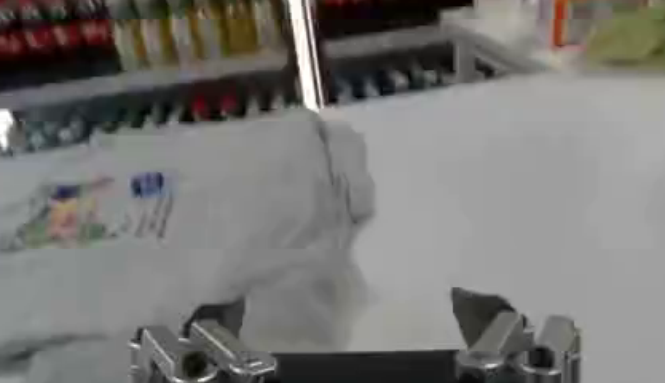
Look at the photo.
**Which one is less deep in the scene, the spot at pixel x=238, y=244 or the orange box at x=592, y=2?**
the spot at pixel x=238, y=244

**How far is the spot at pixel x=581, y=69 from where the picture was taken (mm)? Don't use digits.**
five hundred seventy-three millimetres

**Looking at this photo, what's the depth of the spot at pixel x=43, y=355 (mm)? Don't use digits.**
two hundred ninety millimetres

**Depth check: which is nearer the camera, the spot at pixel x=657, y=254 or the spot at pixel x=24, y=205?**
the spot at pixel x=657, y=254

**Compute the depth of the spot at pixel x=332, y=289 in camera coordinates. Answer in mm. Don't use digits.**
three hundred twelve millimetres

**The spot at pixel x=26, y=31 — depth (mm)? Don't use digits.**
one thousand two hundred thirty-five millimetres

**Not the pixel distance, the real one: how far is the spot at pixel x=657, y=254 from the orange box at x=592, y=2 (mm)? Don't use digits.**
five hundred sixty-three millimetres

